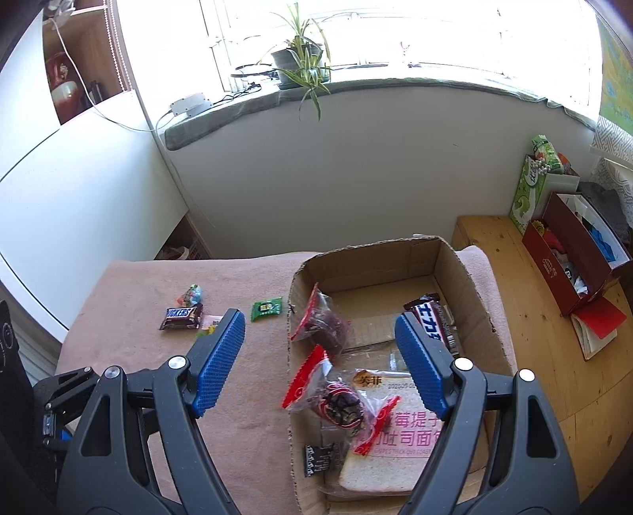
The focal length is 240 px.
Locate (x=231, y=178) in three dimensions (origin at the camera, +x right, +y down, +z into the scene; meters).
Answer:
(-0.271, -0.224, 0.711)

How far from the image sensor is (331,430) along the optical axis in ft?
0.586

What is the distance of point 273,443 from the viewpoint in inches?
7.00

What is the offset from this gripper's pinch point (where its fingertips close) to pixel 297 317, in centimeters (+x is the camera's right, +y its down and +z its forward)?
(-2.1, 2.7, 9.7)

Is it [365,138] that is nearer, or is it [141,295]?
[141,295]

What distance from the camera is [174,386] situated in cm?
5.7

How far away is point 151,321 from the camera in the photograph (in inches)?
12.33

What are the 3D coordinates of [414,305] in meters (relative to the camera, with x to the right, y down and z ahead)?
(0.101, 0.057, 0.237)

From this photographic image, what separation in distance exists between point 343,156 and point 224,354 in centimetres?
62.7

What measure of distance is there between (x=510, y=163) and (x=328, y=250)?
700 mm

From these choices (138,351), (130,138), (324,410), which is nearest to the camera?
(324,410)

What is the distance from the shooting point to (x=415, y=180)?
0.647m

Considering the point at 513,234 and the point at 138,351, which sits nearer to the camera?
the point at 138,351

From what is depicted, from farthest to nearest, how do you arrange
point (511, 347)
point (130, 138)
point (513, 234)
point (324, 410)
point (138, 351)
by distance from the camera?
point (513, 234)
point (130, 138)
point (138, 351)
point (511, 347)
point (324, 410)

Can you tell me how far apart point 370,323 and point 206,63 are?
139.8cm

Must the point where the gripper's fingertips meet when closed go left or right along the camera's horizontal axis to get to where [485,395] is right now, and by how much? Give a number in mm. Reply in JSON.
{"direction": "right", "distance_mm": 50}

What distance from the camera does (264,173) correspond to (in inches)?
27.08

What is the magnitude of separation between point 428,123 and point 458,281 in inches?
19.43

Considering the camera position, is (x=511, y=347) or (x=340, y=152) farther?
(x=340, y=152)

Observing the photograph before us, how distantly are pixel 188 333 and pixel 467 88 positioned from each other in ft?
2.557

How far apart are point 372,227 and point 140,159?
796 millimetres

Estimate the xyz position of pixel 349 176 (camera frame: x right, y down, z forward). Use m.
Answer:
(0.091, -0.210, 0.668)

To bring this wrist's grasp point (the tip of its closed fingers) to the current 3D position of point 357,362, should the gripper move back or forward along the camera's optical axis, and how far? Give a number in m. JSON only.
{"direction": "forward", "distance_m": 0.096}

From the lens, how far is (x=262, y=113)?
1.835 ft

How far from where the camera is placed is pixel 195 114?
64.5cm

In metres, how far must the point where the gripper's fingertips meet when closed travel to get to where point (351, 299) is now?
0.157

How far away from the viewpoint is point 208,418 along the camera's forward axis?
203 millimetres
